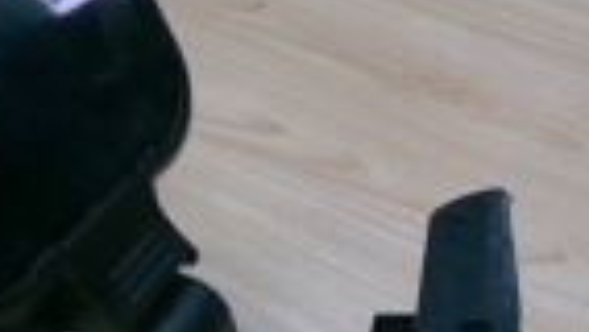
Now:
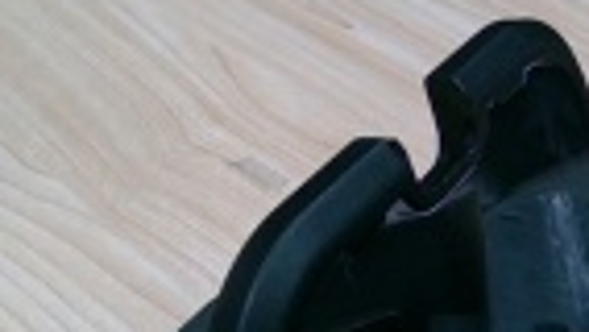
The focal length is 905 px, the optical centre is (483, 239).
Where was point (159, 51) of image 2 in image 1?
out of view
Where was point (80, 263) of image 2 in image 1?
out of view
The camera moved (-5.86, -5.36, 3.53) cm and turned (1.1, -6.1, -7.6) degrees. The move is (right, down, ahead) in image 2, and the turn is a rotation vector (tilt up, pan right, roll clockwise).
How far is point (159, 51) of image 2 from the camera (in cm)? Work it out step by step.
Same point in image 1: out of view, so can't triangulate
Depth by eye ≈ 38.1 cm
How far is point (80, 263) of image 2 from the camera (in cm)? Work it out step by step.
Same point in image 1: out of view, so can't triangulate
Depth by eye ≈ 28.7 cm
